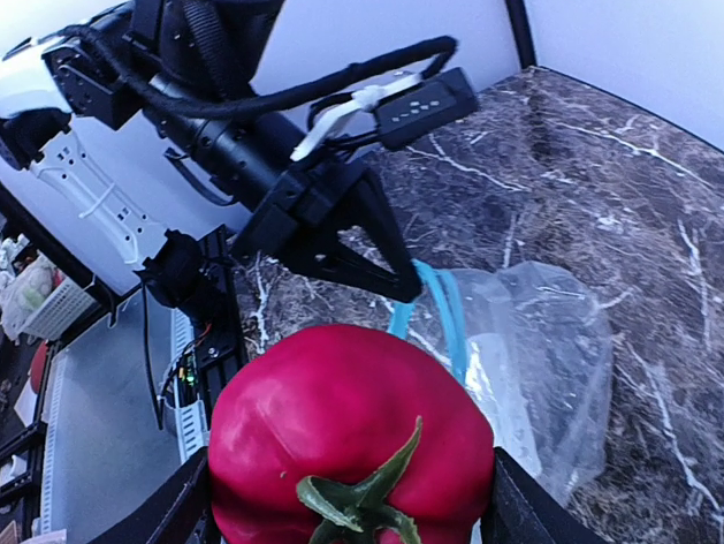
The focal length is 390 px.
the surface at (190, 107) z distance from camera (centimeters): 17.1
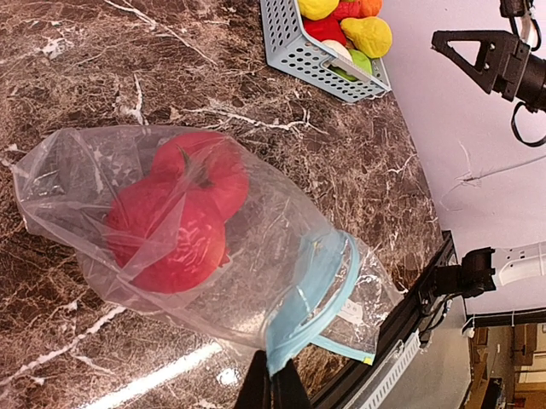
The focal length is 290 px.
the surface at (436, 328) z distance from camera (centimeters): 53.9
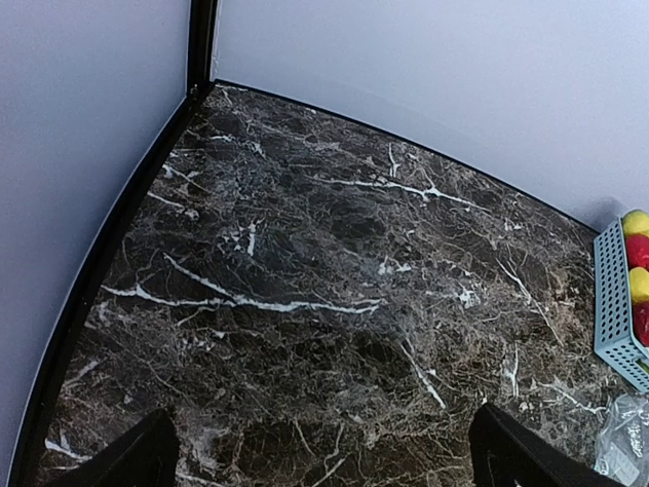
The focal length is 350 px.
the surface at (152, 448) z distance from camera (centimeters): 7.6
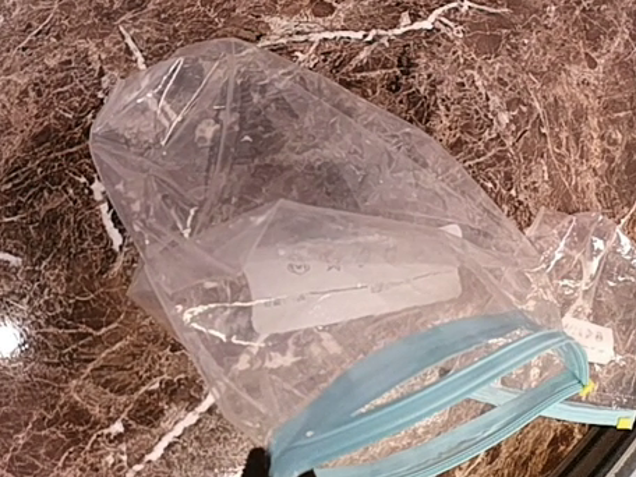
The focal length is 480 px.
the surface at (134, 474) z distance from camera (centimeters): 22.5
